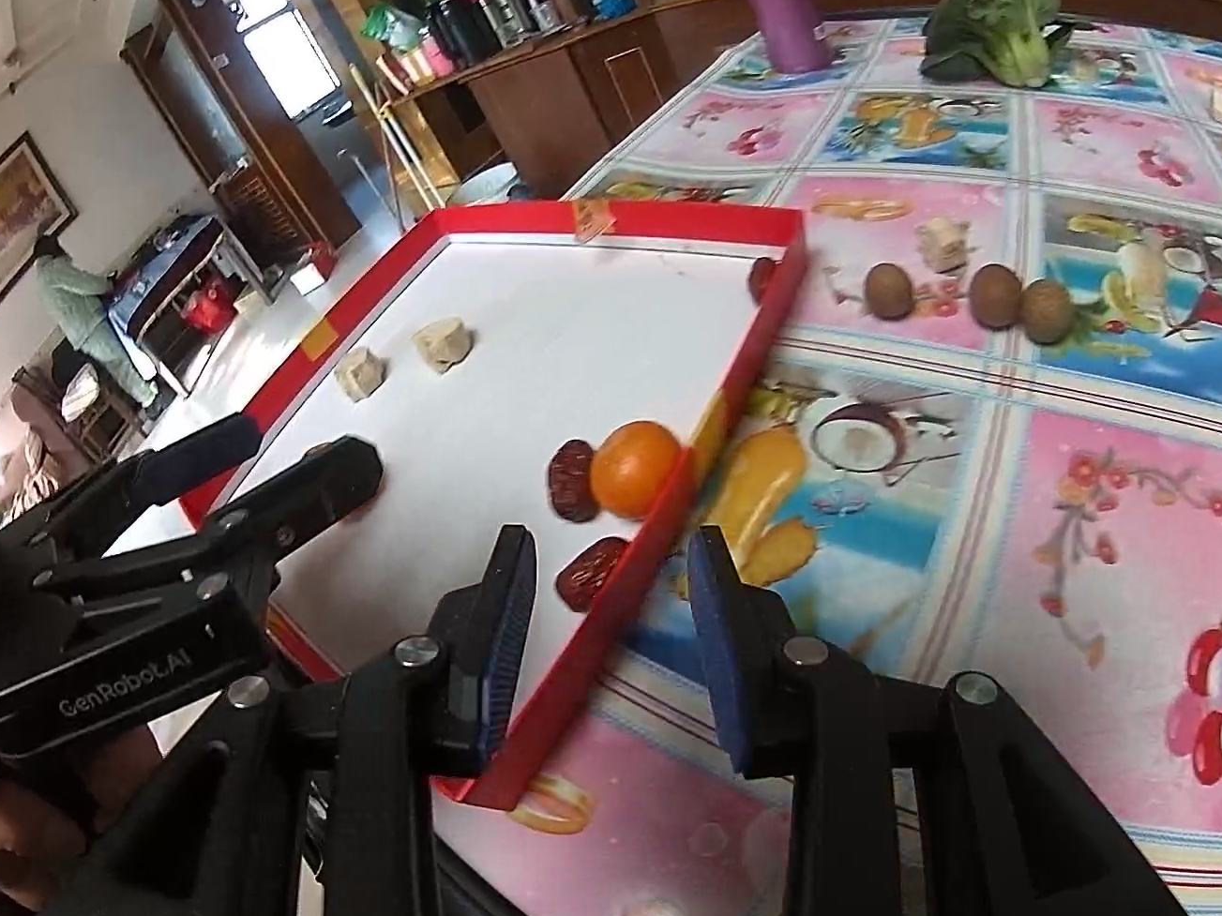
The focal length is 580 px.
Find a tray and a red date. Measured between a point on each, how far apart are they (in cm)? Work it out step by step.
Tray: pixel (641, 322), depth ~ 26.8 cm
Red date: pixel (578, 584), depth ~ 16.8 cm
Gap in the image plane ~ 9.4 cm
Depth gap = 26.8 - 16.8 = 10.0 cm
Total distance = sqrt(gap in the image plane**2 + depth gap**2) = sqrt(9.4**2 + 10.0**2) = 13.7 cm
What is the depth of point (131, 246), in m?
3.26
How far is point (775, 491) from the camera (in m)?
0.19
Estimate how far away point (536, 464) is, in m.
0.23
